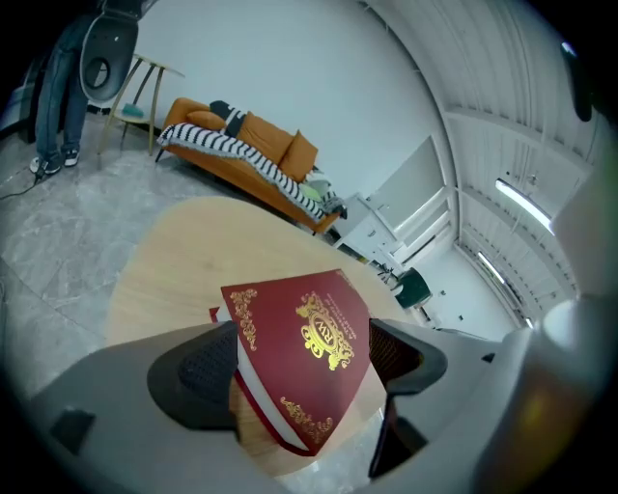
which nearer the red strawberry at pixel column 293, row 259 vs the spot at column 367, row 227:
No red strawberry visible.
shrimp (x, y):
Not in the image.
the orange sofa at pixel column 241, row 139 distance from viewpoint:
1.08 m.
